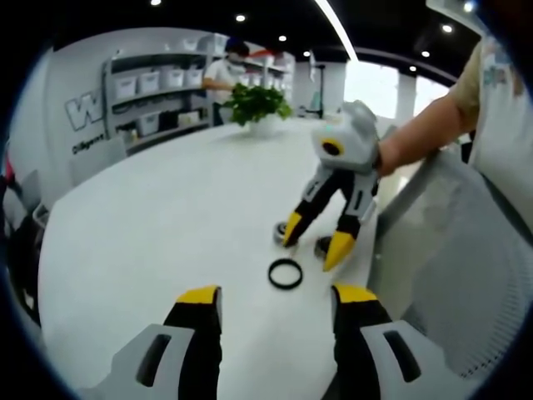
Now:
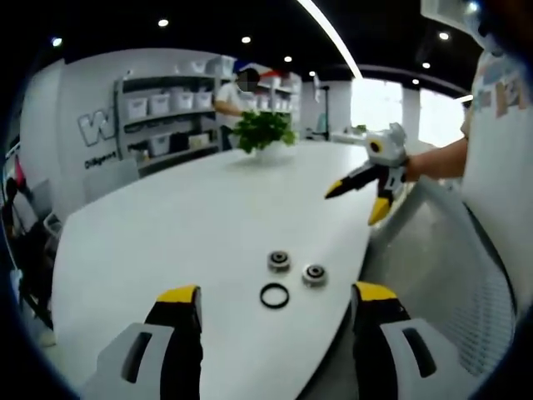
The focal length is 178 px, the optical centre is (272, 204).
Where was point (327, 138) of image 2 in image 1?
[321, 116]
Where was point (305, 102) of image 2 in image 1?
[298, 82]
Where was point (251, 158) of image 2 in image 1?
[244, 132]
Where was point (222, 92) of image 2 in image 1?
[211, 69]
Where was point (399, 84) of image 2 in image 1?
[395, 70]
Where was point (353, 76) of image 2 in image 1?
[349, 58]
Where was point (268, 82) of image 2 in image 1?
[261, 61]
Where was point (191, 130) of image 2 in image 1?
[180, 108]
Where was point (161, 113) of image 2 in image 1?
[150, 92]
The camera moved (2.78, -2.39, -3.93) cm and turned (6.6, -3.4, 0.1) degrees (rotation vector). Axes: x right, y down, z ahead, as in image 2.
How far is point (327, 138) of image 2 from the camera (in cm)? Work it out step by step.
In image 1: (321, 116)
Lens distortion: too large to triangulate
Depth ≈ 209.3 cm
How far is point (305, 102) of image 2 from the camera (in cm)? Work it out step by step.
In image 1: (298, 82)
Lens distortion: too large to triangulate
Depth ≈ 486.4 cm
